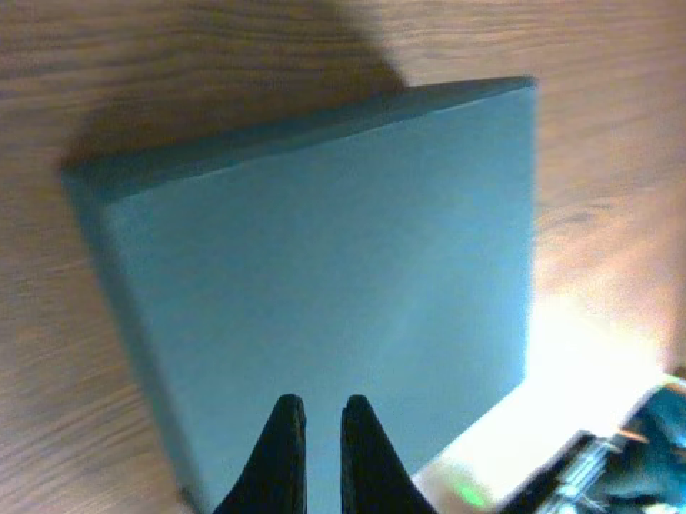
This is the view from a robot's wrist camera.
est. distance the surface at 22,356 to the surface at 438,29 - 28.3 centimetres
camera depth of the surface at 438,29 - 28.8 centimetres
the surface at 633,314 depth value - 63.3 centimetres
